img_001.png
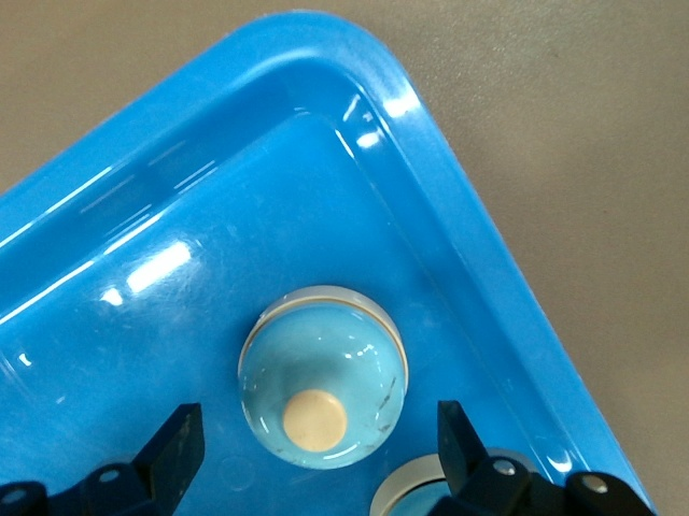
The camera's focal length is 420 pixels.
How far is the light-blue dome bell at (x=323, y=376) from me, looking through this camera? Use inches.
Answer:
5.2 inches.
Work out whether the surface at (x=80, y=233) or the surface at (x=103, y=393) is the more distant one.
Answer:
The surface at (x=103, y=393).
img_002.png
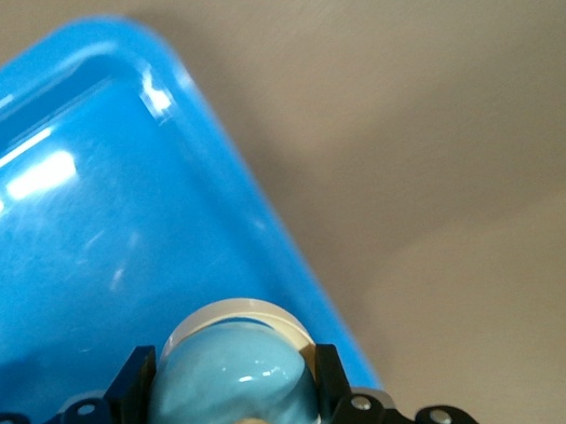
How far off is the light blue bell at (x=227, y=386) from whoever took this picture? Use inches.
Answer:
5.0 inches.
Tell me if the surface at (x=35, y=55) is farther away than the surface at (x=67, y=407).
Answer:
Yes.
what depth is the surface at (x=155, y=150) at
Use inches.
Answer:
8.4 inches.
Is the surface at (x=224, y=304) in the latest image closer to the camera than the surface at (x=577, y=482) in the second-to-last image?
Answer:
No.
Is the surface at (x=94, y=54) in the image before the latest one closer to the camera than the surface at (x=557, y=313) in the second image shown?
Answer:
Yes.
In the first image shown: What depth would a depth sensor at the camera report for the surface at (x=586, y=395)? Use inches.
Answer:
5.5 inches.
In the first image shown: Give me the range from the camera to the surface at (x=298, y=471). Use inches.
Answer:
7.0 inches.
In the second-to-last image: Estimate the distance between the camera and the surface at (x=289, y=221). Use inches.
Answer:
6.2 inches.
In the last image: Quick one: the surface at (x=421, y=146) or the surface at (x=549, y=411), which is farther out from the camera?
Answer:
The surface at (x=549, y=411).
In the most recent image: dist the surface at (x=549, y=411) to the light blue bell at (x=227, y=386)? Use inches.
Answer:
10.7 inches.
